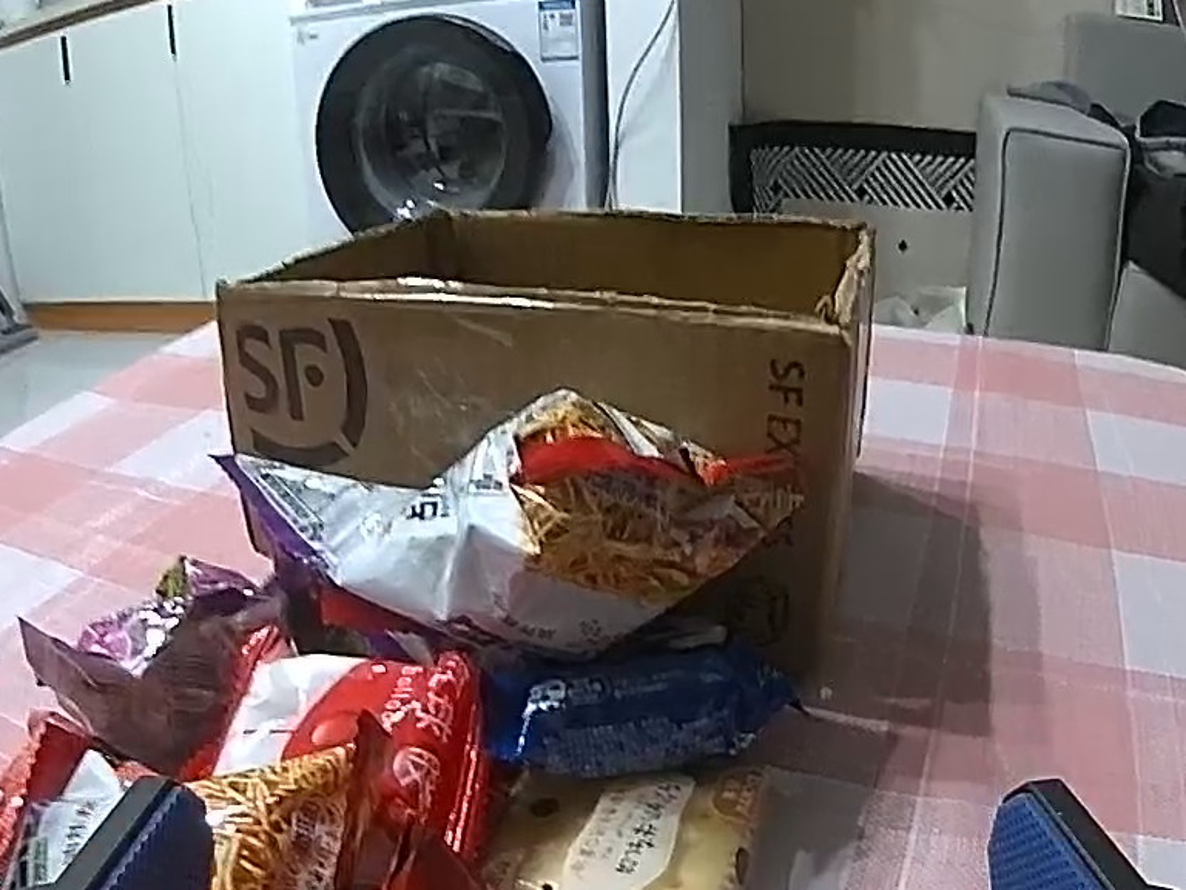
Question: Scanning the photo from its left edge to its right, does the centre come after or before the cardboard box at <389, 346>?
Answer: after

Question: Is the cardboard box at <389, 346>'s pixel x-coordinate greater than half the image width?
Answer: no

